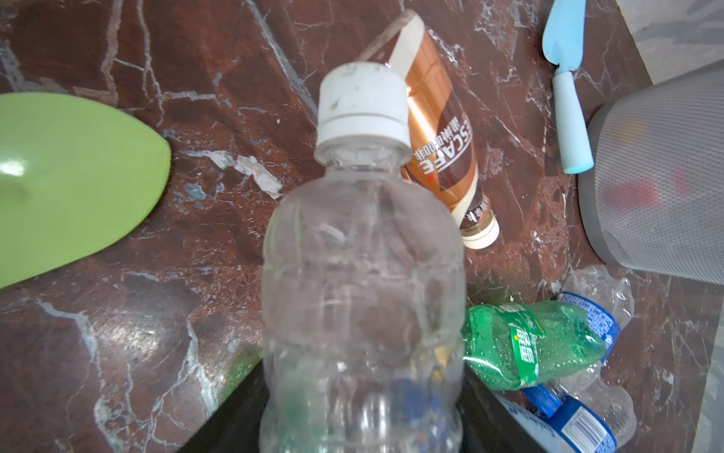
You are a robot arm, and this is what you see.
[request] With the green bottle located at [529, 345] as the reference, is the white cap located at [363, 91] to its left or right in the image?
[reply] Left.
[request] If the gripper picked up the green bottle located at [529, 345], would it bring it closer to the camera or farther from the camera to place it at the white cap located at [363, 91]?
[reply] Closer.
[request] I need the image direction: is the green bottle located at [529, 345] up or down from the white cap located at [363, 91] in this shot?
[reply] Down.
